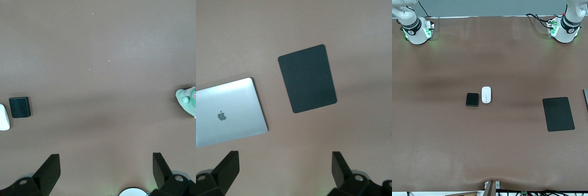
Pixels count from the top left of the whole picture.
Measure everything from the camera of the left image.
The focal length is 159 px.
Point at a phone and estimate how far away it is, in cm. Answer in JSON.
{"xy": [19, 107], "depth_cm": 62.9}
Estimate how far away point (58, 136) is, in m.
0.668
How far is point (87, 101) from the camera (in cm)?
63.6
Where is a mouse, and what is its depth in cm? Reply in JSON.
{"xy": [0, 117], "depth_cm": 63.0}
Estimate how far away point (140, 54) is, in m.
0.596
